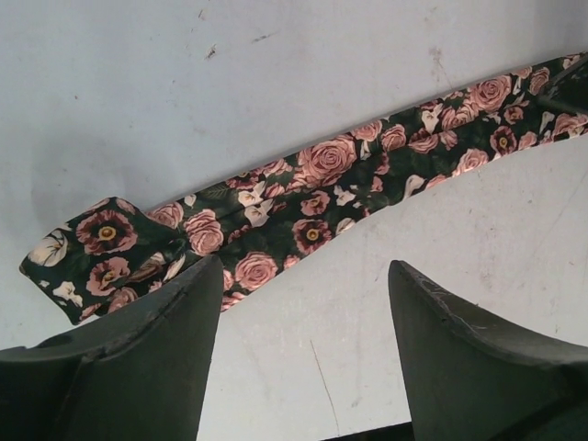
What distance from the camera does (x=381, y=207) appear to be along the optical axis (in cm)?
25.6

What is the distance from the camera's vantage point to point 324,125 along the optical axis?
0.25 metres

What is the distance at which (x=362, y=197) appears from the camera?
0.25 metres

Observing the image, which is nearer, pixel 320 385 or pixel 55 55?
pixel 55 55

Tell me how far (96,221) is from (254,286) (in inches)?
3.62

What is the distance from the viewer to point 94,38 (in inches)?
8.04

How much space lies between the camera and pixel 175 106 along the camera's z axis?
220 millimetres

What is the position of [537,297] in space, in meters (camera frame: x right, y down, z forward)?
(0.206, 0.065, 0.323)

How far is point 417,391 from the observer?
108 millimetres

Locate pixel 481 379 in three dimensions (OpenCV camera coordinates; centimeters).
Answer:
(3.3, 2.8, 6.8)

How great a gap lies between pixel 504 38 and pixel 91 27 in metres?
0.28

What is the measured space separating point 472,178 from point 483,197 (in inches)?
0.71

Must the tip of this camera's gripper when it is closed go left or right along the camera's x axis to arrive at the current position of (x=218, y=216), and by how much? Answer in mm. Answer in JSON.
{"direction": "left", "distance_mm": 47}

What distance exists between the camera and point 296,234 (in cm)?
23.6

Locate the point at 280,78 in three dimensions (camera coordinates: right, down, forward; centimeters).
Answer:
(-0.8, -8.5, 23.7)

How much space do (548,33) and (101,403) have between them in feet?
1.22

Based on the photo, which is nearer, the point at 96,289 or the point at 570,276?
the point at 96,289

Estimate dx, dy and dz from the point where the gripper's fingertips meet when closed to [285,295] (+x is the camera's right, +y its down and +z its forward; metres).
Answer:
(-0.009, 0.030, 0.102)

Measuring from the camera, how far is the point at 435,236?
28.3 centimetres

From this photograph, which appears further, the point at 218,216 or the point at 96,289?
the point at 218,216

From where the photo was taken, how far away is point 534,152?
30.5cm

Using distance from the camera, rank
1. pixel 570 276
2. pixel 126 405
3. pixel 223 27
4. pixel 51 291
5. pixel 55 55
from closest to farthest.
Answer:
pixel 126 405 → pixel 51 291 → pixel 55 55 → pixel 223 27 → pixel 570 276

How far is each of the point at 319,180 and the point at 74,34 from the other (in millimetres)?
151

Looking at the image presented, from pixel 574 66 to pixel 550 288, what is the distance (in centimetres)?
17.9

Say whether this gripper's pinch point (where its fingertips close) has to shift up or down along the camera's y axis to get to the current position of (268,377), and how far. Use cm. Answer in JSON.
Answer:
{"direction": "down", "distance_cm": 8.3}

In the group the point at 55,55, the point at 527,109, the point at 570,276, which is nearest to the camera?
the point at 55,55

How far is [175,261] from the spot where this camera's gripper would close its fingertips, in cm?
9.3
